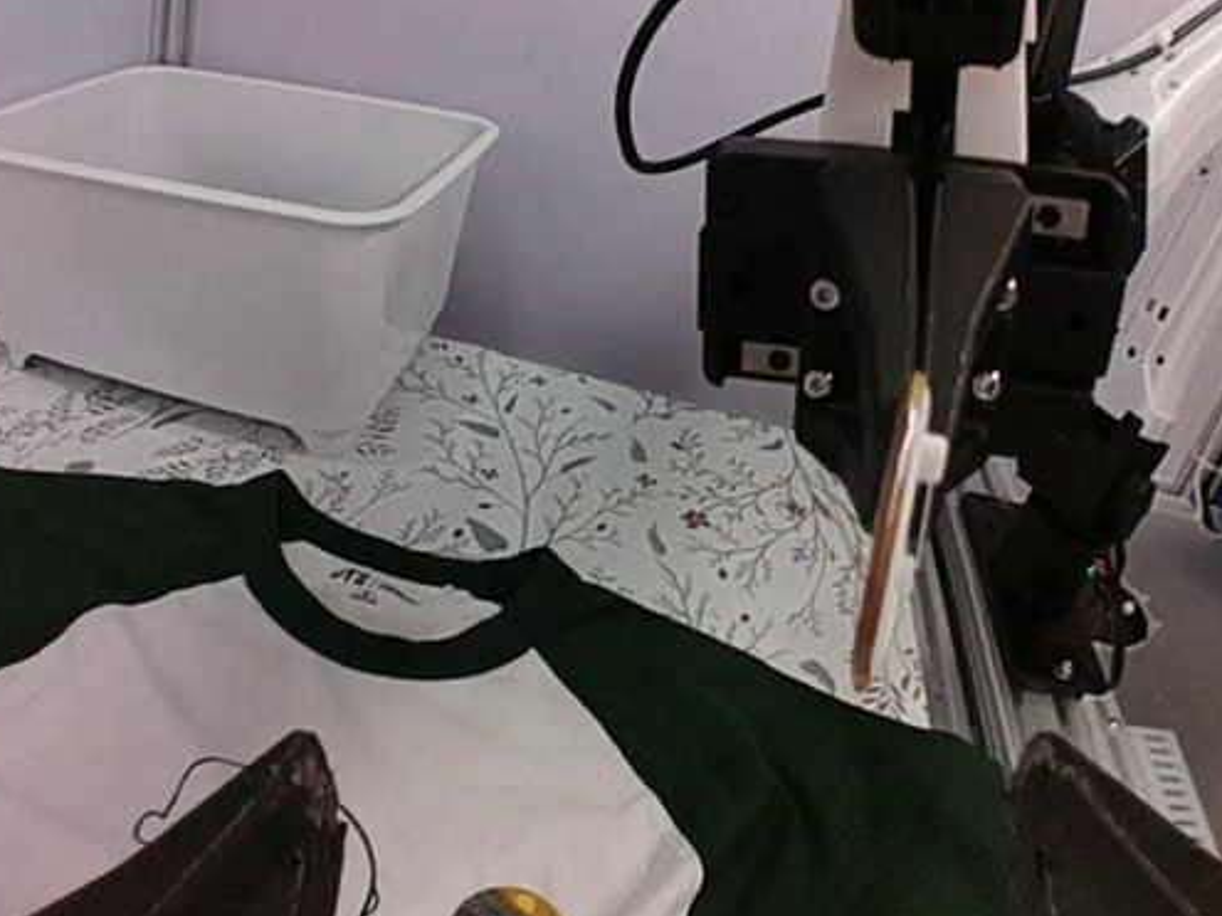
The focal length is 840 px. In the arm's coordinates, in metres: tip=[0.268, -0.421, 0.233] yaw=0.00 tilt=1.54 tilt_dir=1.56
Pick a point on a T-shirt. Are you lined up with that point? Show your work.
T-shirt: at (102, 640)
Where the gripper would land if it went straight down: below the image
Error right in the image ≈ -0.218 m
Error up in the image ≈ 0.165 m
Image right, in the arm's axes = (cos(yaw), sin(yaw)) = (cos(0.00), sin(0.00)) = (1.000, 0.000)
Image up, in the arm's axes = (-sin(yaw), cos(yaw)) = (0.000, 1.000)
Move = error right × image right + error up × image up = -0.218 × (1.000, 0.000) + 0.165 × (0.000, 1.000) = (-0.218, 0.165) m
Goal = tip + move = (0.268, -0.421) + (-0.218, 0.165) = (0.050, -0.256) m
Distance to move = √((-0.218)² + 0.165²) = 0.273 m
Lined up (within 0.02 m)? 0.273 ≥ 0.02, so no
